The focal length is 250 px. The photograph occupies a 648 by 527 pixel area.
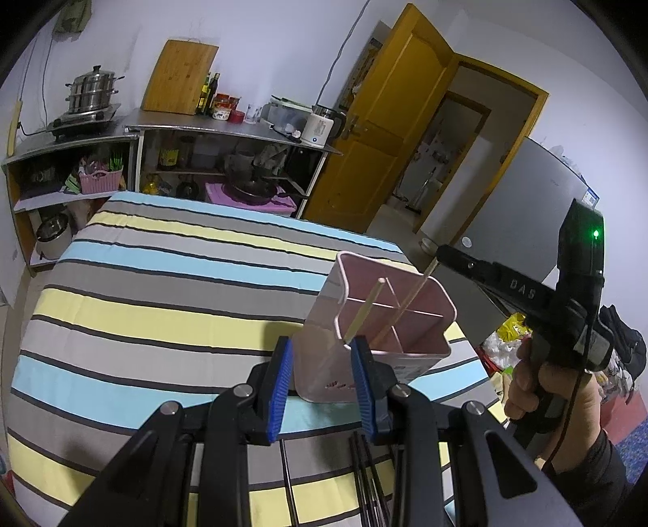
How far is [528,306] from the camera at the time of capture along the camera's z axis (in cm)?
11.6

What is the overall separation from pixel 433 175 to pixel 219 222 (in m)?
4.067

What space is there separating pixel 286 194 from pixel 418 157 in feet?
9.362

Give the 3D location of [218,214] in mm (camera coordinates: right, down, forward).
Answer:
(-206, -129, 462)

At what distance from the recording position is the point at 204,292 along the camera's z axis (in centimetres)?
30.0

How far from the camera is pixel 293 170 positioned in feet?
5.232

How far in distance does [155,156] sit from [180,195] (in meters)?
0.330

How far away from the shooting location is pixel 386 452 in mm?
235

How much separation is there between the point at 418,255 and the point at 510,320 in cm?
155.9

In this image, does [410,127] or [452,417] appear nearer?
[452,417]

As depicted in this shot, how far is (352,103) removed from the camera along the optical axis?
1.254 meters

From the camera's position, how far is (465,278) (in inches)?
44.23

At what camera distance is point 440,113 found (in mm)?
2709

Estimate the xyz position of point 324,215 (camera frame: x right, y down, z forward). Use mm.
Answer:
(30, -472, 1845)

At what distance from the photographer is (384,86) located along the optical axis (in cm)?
120.6

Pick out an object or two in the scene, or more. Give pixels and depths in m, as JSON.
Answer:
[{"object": "striped counter", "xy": [162, 284], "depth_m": 0.276}, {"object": "pink holder", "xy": [379, 320], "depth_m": 0.242}]

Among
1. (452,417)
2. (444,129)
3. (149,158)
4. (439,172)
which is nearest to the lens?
(452,417)

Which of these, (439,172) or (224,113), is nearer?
(224,113)
